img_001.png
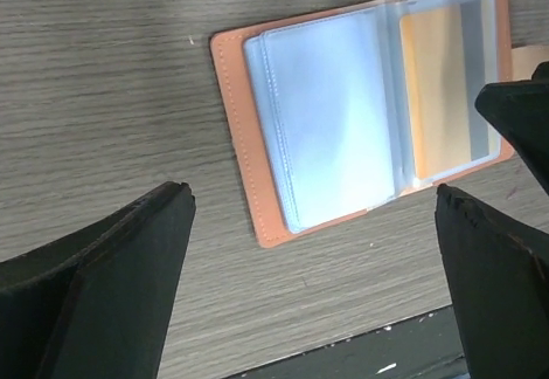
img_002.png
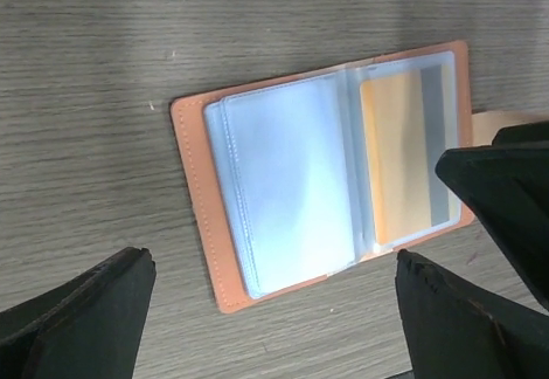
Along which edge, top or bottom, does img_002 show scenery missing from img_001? top
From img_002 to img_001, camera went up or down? down
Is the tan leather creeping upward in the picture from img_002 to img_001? yes
